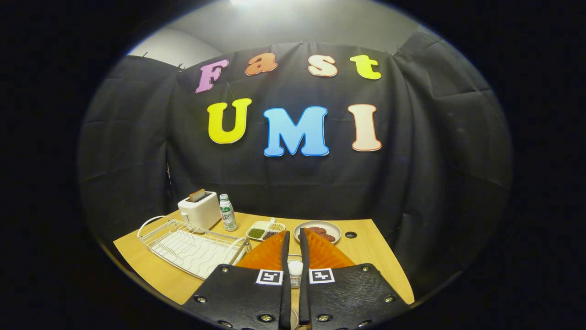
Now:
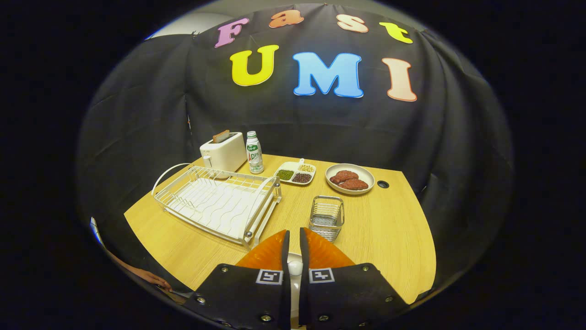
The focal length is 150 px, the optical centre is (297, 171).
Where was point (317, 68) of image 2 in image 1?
[285, 126]
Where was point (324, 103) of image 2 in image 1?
[293, 163]
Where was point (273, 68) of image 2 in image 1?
[245, 126]
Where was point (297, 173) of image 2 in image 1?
[268, 231]
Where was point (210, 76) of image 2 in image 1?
[190, 128]
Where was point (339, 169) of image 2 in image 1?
[307, 226]
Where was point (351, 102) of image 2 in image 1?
[318, 160]
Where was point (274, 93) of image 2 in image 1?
[246, 153]
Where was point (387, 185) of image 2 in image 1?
[355, 235]
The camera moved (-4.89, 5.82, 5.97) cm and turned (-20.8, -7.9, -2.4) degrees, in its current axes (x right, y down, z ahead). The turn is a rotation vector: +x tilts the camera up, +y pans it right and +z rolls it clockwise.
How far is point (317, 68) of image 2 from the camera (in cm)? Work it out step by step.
In image 1: (285, 126)
Lens distortion: too large to triangulate
Estimated depth ≈ 56.6 cm
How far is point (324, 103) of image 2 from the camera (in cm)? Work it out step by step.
In image 1: (293, 163)
Lens distortion: too large to triangulate
Estimated depth ≈ 66.1 cm
